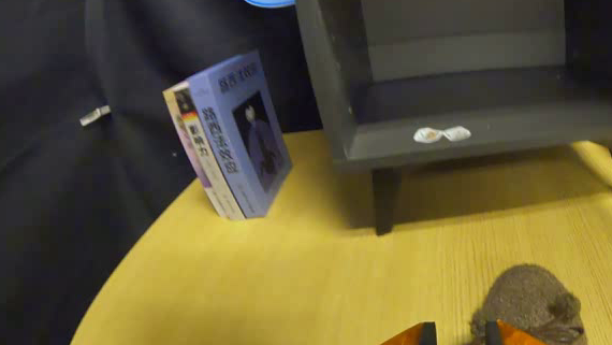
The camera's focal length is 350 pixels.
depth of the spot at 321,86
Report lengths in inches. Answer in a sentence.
The spot at 321,86 has a depth from the camera of 12.4 in.
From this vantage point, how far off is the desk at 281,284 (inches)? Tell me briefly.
The desk at 281,284 is at a depth of 15.5 in.
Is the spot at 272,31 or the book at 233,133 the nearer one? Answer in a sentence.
Out of the spot at 272,31 and the book at 233,133, closest to the camera is the book at 233,133.
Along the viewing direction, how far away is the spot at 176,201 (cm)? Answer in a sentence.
The range from the camera to the spot at 176,201 is 69.2 cm.
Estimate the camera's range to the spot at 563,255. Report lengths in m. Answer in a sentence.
In this image, the depth of the spot at 563,255 is roughly 0.275 m.
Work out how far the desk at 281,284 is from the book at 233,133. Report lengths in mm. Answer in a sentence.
The book at 233,133 lies at a distance from the desk at 281,284 of about 237 mm.
